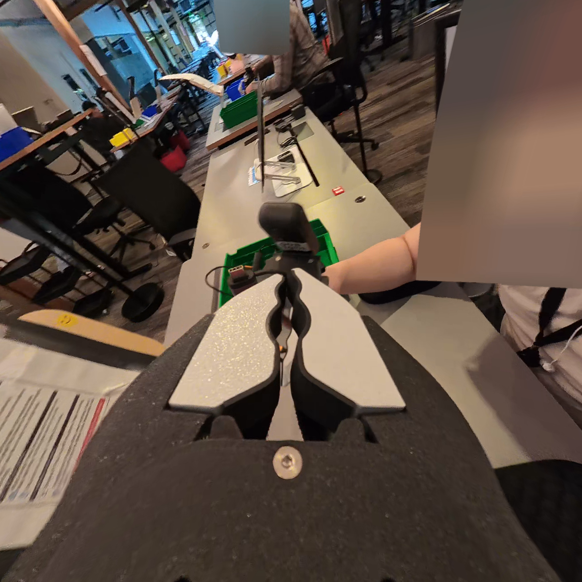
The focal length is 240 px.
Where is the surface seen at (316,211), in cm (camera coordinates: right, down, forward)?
(9.0, -27.5, 84.6)

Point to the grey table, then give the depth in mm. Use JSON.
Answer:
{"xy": [425, 330], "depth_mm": 472}

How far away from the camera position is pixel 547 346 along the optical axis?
0.39 meters

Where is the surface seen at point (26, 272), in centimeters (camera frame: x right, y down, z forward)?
(-197.9, -13.5, 182.9)

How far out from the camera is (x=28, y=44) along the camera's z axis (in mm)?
4819

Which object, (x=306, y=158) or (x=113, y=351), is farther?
(x=306, y=158)

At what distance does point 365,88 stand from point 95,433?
2.57 metres

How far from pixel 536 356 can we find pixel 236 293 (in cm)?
50.7

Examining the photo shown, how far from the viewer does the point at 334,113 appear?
202.2 centimetres

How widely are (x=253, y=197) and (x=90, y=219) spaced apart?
225.8 centimetres

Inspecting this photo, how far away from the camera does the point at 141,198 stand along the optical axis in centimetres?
133.8

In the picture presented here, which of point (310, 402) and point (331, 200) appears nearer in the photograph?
point (310, 402)

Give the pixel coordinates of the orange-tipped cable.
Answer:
(282,347)

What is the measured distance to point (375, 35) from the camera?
4.15 m

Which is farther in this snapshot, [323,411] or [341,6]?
[341,6]

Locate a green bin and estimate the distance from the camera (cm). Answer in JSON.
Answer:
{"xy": [239, 255], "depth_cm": 70.5}

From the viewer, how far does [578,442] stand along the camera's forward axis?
31.7 cm

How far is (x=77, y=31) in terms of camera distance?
464.3cm

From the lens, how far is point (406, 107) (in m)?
2.61

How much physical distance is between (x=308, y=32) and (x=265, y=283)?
228.6 centimetres
